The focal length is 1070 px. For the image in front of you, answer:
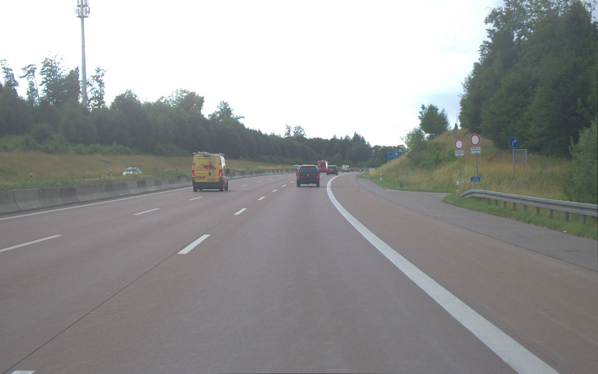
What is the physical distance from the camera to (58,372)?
8122 mm

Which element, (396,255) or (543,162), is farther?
(543,162)

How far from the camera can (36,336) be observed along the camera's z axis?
995cm

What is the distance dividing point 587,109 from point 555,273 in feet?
206

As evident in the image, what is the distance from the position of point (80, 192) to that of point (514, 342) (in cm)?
4090

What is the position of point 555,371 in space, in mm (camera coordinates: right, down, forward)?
(2011, 1451, 8303)

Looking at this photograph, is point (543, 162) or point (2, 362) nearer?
point (2, 362)

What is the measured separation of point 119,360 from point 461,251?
41.5ft

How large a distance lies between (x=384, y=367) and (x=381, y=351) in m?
0.82

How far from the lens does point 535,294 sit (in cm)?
1355

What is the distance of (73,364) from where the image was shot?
8.45 m

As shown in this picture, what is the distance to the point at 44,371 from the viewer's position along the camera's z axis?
8100 mm

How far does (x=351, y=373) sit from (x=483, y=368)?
110 centimetres

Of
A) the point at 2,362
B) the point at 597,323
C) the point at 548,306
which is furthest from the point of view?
the point at 548,306

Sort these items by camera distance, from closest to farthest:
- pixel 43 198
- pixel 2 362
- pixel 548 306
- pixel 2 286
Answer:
pixel 2 362 < pixel 548 306 < pixel 2 286 < pixel 43 198

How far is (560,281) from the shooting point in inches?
596

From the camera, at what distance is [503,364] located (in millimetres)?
8557

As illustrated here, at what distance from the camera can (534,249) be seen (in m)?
21.4

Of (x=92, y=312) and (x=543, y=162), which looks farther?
(x=543, y=162)

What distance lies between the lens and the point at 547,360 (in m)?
8.78

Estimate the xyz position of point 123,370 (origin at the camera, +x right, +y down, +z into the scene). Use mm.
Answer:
(-1354, 1449, 8316)

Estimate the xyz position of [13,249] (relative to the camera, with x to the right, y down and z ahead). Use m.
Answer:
(-5.46, 1.27, 20.53)

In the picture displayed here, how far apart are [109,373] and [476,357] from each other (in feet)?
9.95
